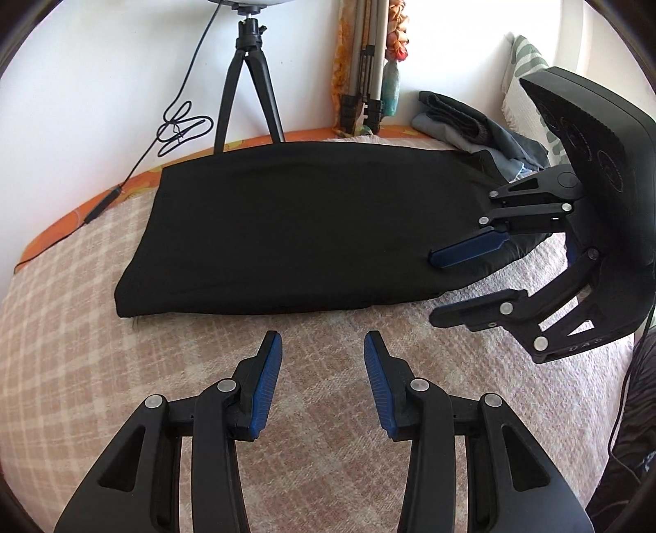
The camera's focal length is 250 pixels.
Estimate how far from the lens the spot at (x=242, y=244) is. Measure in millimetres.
200 mm
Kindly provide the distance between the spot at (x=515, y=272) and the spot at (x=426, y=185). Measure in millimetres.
147 mm
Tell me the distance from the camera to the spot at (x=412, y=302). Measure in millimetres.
177 mm
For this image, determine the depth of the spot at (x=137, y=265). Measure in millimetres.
172 mm
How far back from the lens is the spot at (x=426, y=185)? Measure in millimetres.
277 mm
